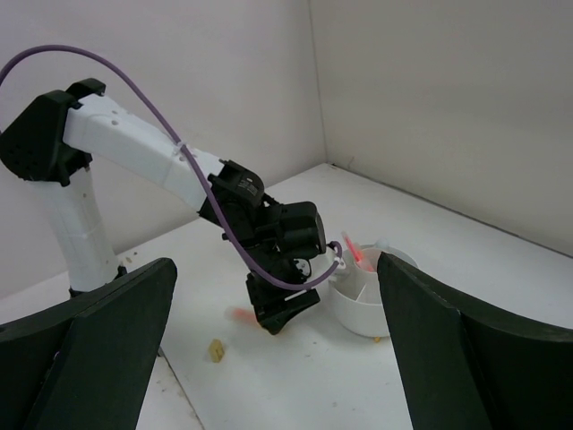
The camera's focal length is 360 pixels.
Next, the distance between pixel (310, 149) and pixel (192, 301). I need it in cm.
66.0
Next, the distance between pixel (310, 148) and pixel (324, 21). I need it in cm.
37.1
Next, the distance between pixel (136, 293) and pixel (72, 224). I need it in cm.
44.0
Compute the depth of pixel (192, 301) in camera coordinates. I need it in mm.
702
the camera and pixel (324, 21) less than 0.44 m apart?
no
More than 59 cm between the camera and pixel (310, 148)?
yes
